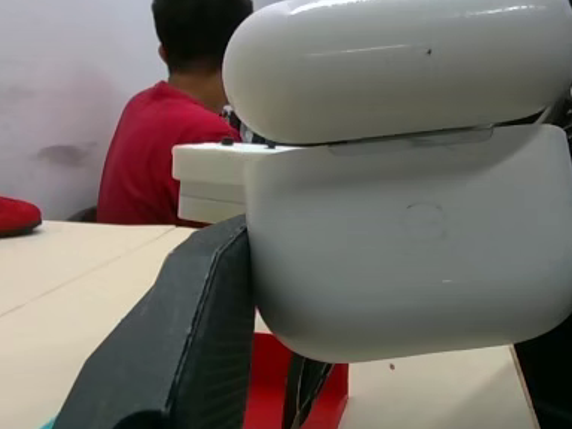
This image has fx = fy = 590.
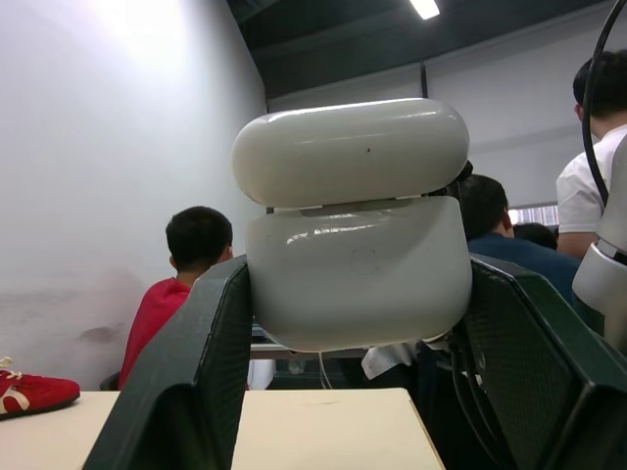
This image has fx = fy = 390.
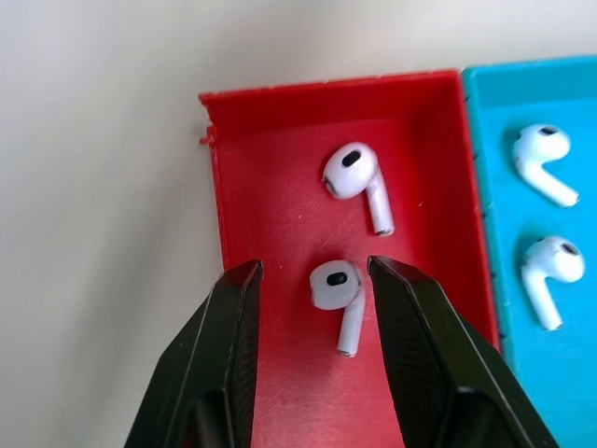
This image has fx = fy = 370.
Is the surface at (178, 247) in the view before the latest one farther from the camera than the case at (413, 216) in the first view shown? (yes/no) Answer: Yes
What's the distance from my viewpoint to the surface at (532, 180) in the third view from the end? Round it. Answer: 8 cm
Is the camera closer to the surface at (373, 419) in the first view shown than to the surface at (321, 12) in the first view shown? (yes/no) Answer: No
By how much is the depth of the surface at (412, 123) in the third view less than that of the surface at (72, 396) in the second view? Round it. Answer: 57 cm
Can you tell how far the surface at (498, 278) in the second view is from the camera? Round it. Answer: 8 cm
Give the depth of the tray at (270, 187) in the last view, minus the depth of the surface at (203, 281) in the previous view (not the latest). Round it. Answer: 6 cm
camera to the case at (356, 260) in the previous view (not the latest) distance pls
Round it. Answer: 9 cm
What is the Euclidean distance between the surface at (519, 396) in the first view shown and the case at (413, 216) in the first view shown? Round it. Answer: 33 cm
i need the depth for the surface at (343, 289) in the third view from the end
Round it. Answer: 8 cm
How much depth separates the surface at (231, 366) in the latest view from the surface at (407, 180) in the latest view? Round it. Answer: 9 cm
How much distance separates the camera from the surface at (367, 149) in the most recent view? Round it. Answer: 13 cm
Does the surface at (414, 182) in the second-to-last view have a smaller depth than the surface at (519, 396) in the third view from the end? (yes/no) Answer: Yes
